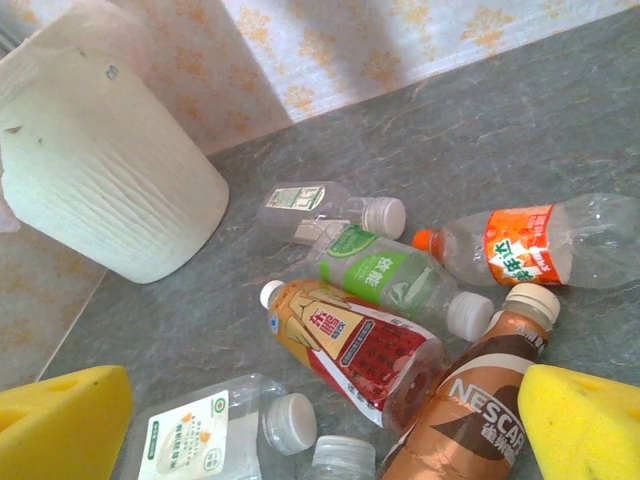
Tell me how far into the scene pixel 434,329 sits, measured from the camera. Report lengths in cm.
Close to 27.7 centimeters.
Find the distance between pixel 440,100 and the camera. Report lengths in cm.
Approximately 49.2 centimeters.
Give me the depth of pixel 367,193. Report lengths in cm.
I'd estimate 45.3 centimeters.
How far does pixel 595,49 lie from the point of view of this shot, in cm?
It's about 40.7 centimeters away.
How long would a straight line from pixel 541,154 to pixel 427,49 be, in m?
About 0.238 meters, straight-line.
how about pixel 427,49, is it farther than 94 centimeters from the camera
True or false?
False.
